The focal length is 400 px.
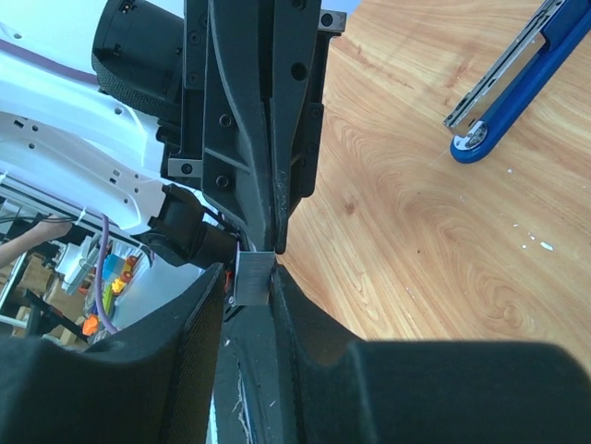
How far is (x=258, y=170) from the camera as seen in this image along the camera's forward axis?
0.473ft

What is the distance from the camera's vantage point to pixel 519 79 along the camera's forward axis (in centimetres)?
33.0

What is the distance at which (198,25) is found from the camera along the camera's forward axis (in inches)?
7.08

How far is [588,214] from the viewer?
26.2 centimetres

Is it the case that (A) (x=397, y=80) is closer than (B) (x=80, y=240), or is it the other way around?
(A) (x=397, y=80)

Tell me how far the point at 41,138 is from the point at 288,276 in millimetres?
357

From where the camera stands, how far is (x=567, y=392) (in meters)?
0.03

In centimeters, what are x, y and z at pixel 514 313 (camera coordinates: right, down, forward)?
(14.1, 5.9, 26.7)

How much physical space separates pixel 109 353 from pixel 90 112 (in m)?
0.29

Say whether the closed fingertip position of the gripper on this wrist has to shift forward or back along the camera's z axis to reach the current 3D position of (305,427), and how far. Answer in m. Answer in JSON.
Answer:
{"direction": "back", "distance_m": 0.088}

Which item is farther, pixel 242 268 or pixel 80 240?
pixel 80 240

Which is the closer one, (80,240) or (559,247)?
(559,247)

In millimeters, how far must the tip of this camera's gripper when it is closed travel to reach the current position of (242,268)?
7

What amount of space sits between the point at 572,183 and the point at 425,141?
14.5 cm

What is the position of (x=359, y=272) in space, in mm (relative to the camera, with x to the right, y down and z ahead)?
(60, 48, 385)

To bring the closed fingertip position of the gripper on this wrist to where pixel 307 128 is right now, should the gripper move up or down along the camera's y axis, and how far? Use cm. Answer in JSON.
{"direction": "up", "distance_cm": 6.7}

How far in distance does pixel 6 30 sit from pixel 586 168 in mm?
430

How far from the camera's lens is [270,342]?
0.43m

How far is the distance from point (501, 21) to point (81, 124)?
1.300ft

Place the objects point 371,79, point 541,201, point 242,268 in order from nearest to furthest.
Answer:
point 242,268
point 541,201
point 371,79

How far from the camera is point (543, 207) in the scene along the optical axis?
28.4 cm

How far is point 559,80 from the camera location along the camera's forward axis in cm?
31.9

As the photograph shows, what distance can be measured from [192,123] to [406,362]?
0.20 meters

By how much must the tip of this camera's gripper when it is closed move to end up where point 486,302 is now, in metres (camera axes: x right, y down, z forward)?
(0.148, 0.037, 0.135)

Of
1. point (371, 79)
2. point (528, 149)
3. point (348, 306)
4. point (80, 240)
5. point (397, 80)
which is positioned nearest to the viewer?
point (528, 149)

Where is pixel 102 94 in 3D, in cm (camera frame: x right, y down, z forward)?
(-15.0, -9.8, 29.4)

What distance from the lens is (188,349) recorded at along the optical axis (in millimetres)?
76
